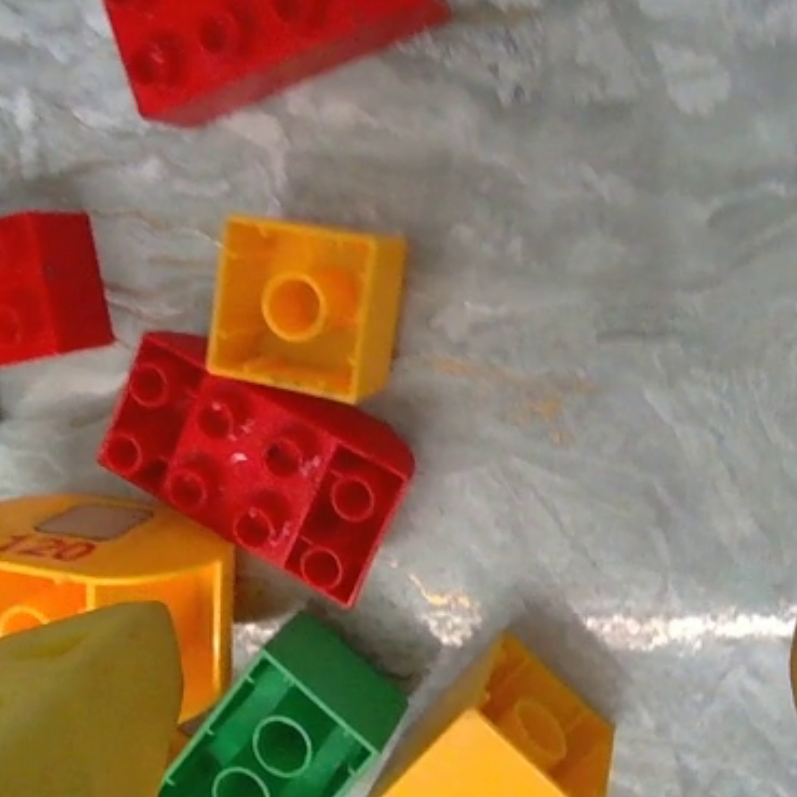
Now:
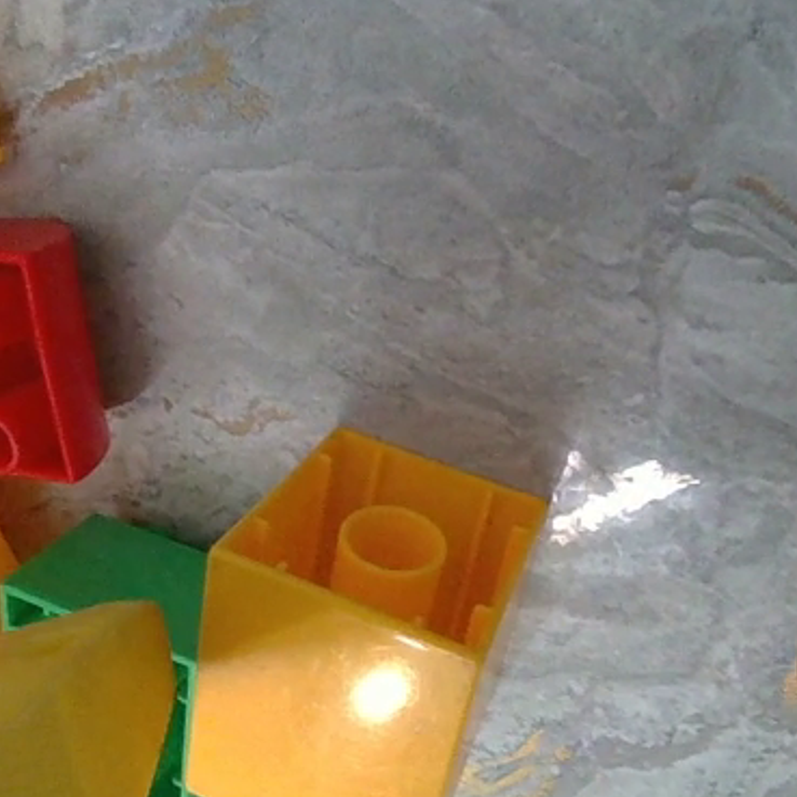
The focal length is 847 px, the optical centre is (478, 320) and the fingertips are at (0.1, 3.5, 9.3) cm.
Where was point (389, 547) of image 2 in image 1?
[536, 731]
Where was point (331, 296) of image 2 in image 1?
[546, 558]
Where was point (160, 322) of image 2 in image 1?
[420, 516]
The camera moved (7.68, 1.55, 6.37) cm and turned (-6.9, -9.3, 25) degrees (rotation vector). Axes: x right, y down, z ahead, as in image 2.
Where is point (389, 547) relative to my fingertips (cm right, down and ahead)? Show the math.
Match in image 1: (536, 731)
Lens distortion: small
Corrected for the turn = (536, 731) rotated by (6.9, 9.3, -25) degrees = (814, 537)
Disparity in x = 814 - 389 = 425 px
Pixels from centre = 814 - 478 = 336 px
Depth = (focal length × move right - pixels from centre × move ahead) / disparity = (847 × 7.68 - 336 × 6.37) / 425 = (6504.96 - 2140.32) / 425 = 4364.64 / 425 = 10.3 cm
Right of the camera = (x - centre x) × depth / focal length = (389 - 478) × 10.3 / 847 = -1.1 cm
Down from the camera = (y - centre y) × depth / focal length = (547 - 320) × 10.3 / 847 = 2.8 cm
Offset = (right, down, depth) - fingertips = (-1.1, 2.8, 10.3) - (0.1, 3.5, 9.3) = (-1.2, -0.7, 1.0) cm
Is that point where the fingertips would close? maybe
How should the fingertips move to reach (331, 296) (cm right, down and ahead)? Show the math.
Match in image 1: (546, 558)
Lens distortion: small
Corrected for the turn = (546, 558) rotated by (6.9, 9.3, -25) degrees = (755, 379)
Disparity in x = 755 - 331 = 424 px
Pixels from centre = 755 - 478 = 277 px
Depth = (focal length × move right - pixels from centre × move ahead) / disparity = (847 × 7.68 - 277 × 6.37) / 424 = (6504.96 - 1764.49) / 424 = 4740.47 / 424 = 11.2 cm
Right of the camera = (x - centre x) × depth / focal length = (331 - 478) × 11.2 / 847 = -1.9 cm
Down from the camera = (y - centre y) × depth / focal length = (296 - 320) × 11.2 / 847 = -0.3 cm
Offset = (right, down, depth) - fingertips = (-1.9, -0.3, 11.2) - (0.1, 3.5, 9.3) = (-2.0, -3.8, 1.9) cm
Is that point where the fingertips would close? no
